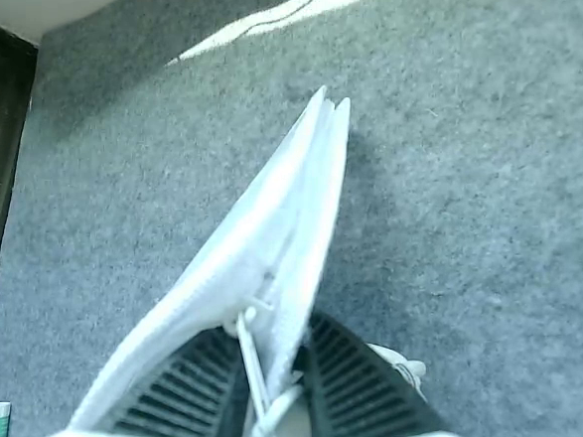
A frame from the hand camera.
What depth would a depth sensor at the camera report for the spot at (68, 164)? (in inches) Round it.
20 inches.

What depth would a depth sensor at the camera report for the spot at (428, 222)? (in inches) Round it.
10 inches.

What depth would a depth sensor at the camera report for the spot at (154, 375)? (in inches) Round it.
4 inches.

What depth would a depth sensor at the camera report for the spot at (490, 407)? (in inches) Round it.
8 inches.

